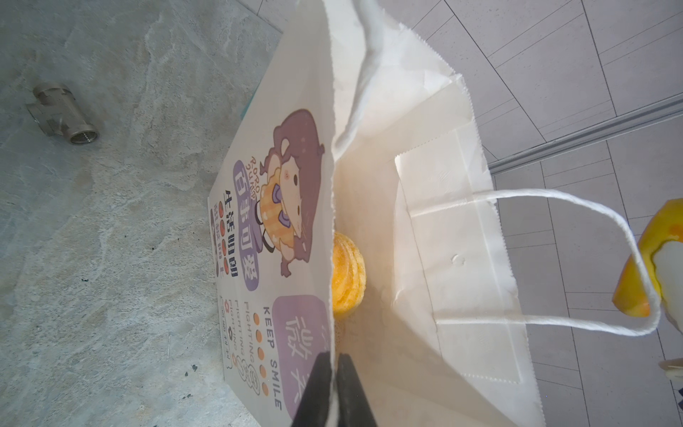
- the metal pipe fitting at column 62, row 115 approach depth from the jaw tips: 185 mm
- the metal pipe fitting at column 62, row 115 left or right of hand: left
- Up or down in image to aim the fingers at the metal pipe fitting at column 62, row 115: up
